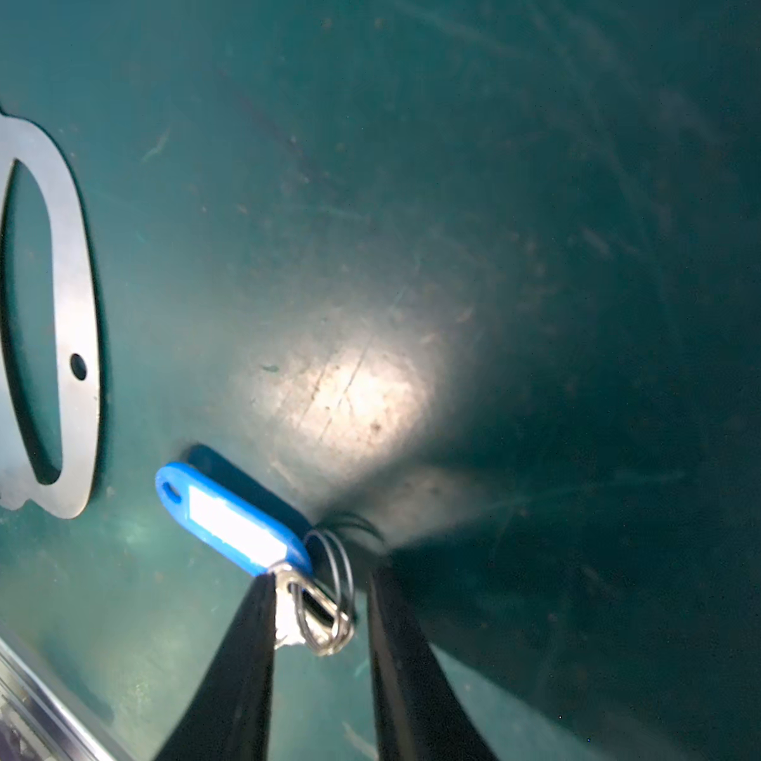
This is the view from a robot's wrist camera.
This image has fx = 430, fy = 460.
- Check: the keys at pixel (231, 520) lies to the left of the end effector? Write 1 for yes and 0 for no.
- 1
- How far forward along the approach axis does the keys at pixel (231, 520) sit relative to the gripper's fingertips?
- 0.016 metres
